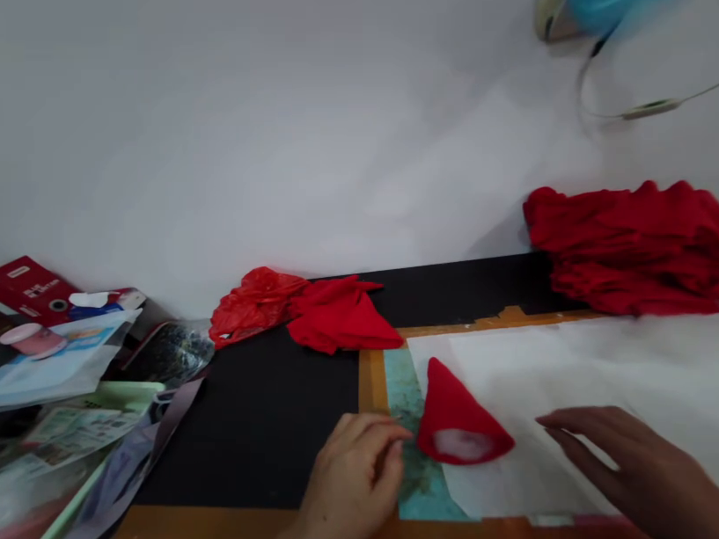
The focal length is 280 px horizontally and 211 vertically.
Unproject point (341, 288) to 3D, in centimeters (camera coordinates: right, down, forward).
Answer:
(-4.1, 5.5, 58.8)

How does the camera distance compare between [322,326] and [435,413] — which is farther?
[322,326]

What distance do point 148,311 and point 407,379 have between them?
2.833ft

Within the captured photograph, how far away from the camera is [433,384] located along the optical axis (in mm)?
381

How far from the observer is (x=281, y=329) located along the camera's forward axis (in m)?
0.559

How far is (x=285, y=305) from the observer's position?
60.2cm

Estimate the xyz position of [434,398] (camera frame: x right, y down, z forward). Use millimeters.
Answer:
(94, 218, 353)

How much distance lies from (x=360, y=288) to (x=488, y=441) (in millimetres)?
370

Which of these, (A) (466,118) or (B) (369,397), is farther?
(A) (466,118)

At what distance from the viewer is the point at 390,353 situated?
0.468 m

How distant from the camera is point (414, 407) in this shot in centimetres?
37.9

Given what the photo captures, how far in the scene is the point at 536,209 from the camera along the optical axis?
56.3cm

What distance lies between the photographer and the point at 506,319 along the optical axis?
502 mm

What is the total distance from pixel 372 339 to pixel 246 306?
0.318m

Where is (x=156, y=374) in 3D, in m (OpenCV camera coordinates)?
(-0.585, 0.402, 0.754)

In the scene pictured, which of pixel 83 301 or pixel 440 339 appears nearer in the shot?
pixel 440 339

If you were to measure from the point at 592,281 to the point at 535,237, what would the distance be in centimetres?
17.5

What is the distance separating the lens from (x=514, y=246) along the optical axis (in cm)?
67.1

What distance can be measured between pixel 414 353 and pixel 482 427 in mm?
160

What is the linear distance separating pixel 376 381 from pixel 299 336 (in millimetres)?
167

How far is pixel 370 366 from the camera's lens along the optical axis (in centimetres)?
45.2

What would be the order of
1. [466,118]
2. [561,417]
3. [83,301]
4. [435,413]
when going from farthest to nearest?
[83,301], [466,118], [435,413], [561,417]

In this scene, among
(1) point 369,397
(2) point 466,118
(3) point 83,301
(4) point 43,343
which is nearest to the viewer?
(1) point 369,397
